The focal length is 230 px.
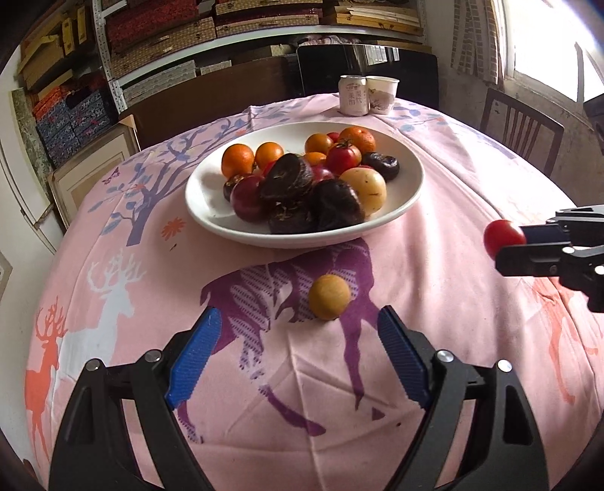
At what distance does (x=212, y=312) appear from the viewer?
0.10 metres

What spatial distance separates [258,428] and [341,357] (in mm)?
68

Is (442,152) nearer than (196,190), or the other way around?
(196,190)

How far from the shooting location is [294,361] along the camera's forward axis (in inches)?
5.23

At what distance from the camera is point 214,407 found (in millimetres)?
114

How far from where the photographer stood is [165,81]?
0.78 m

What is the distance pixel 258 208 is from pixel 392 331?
0.455ft

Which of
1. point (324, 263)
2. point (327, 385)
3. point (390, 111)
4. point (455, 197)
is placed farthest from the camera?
point (390, 111)

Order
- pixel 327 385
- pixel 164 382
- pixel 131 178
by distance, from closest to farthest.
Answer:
pixel 164 382 < pixel 327 385 < pixel 131 178

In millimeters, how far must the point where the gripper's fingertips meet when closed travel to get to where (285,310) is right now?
29

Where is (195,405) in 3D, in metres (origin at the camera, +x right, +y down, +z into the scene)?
(-0.067, 0.102, 0.115)

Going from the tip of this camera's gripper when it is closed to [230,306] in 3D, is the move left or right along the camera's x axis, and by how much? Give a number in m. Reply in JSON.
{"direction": "left", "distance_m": 0.050}

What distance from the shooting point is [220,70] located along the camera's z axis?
828mm

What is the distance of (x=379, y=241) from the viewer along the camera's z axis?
19.0 centimetres

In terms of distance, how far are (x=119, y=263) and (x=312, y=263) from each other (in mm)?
217

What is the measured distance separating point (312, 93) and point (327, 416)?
1.23 m

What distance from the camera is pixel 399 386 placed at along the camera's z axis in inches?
4.37

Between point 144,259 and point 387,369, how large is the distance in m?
0.24

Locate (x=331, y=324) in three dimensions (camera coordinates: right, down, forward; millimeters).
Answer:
(21, 50, 147)

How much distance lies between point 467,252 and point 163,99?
1268mm

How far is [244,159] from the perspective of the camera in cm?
24.1

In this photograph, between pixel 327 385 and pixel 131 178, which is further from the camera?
pixel 131 178

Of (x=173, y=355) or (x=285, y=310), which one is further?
(x=285, y=310)

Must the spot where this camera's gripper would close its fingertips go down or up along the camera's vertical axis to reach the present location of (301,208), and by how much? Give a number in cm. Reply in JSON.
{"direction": "up", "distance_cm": 6.5}

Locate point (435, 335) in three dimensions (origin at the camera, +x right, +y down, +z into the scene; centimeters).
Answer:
(9.1, 5.8, 12.8)

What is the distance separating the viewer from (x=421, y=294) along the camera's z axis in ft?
0.49

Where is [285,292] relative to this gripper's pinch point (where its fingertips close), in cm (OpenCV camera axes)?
(-1.0, -0.3, 3.5)
